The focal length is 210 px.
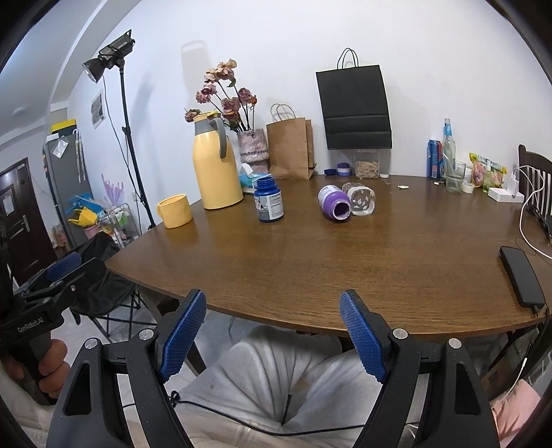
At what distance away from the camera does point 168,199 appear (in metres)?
0.60

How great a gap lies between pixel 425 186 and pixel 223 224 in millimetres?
684

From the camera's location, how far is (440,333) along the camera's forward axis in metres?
0.16

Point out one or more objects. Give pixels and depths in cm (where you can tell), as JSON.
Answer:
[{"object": "clear glass cup", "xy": [361, 203]}, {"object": "purple bottle", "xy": [333, 202], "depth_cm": 42.2}, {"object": "black phone", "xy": [522, 276]}]

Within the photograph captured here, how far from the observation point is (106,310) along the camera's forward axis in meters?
0.79

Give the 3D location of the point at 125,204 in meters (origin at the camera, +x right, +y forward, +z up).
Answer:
(-1.359, 1.580, 0.259)

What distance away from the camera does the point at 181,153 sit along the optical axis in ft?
3.61

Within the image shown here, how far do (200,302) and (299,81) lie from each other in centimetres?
93.1

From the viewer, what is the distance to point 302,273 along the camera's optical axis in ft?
1.00

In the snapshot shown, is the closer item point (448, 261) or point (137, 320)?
point (448, 261)

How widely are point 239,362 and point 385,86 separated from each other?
39.88 inches

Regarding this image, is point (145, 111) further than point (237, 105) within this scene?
Yes

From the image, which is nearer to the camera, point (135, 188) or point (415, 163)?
point (415, 163)

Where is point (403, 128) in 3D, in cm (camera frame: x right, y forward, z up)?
(53.7, 68.1, 43.2)

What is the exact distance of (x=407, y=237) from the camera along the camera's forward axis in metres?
0.34

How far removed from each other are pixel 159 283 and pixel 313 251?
0.906 feet

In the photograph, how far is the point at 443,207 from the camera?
431 mm

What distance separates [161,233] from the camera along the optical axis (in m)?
0.55
